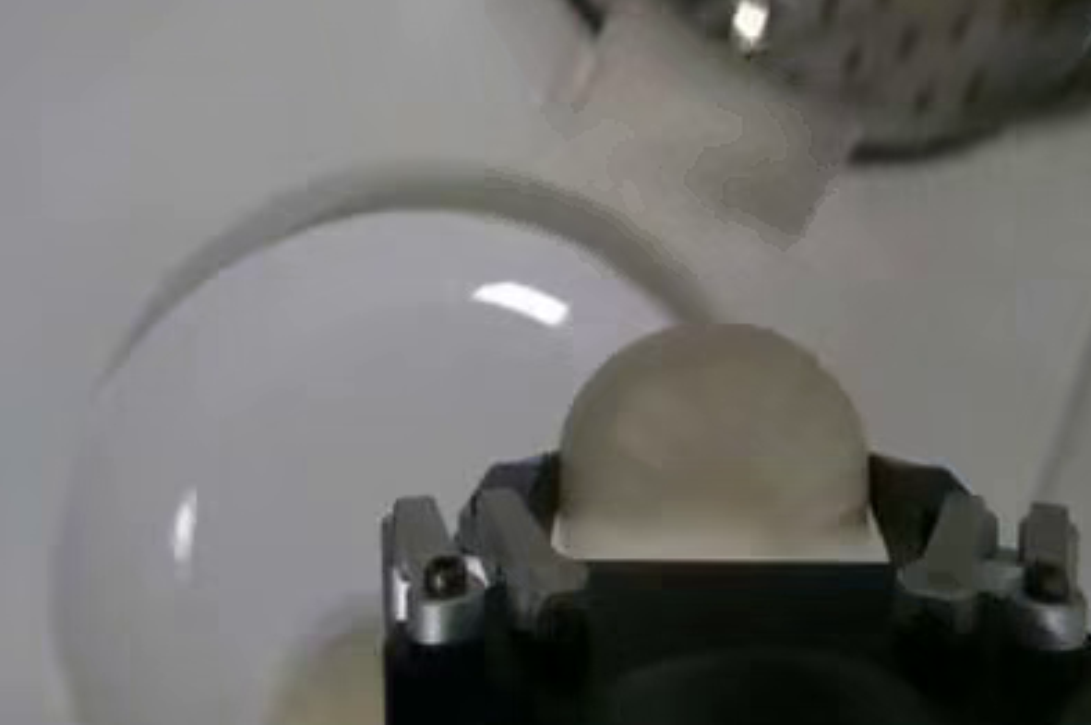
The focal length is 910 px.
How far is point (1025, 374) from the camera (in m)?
0.518
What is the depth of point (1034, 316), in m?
0.519
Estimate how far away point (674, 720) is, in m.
0.125
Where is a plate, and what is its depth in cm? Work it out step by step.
Pixel: (375, 361)
Endpoints: (72, 687), (507, 223)
Apparent span = √((507 - 72)² + (687 - 223)²) = 636 px
True span ≈ 27.9 cm
Distance from the camera = focal length · true span / apparent span = 910 · 27.9 / 636 = 39.9 cm
